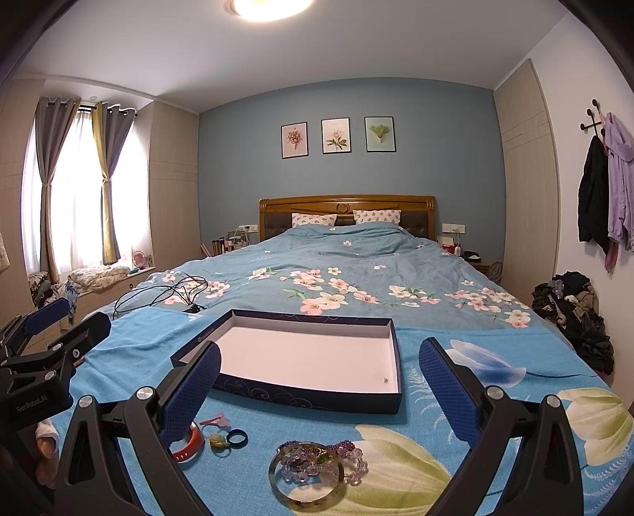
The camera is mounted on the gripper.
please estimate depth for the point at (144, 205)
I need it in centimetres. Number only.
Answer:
201.3
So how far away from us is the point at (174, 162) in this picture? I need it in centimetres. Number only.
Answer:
225.2
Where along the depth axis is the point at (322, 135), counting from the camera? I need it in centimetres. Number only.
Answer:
222.8
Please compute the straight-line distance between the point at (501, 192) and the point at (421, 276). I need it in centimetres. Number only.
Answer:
187.2
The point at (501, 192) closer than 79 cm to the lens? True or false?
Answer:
False.
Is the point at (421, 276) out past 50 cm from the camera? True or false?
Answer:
True.
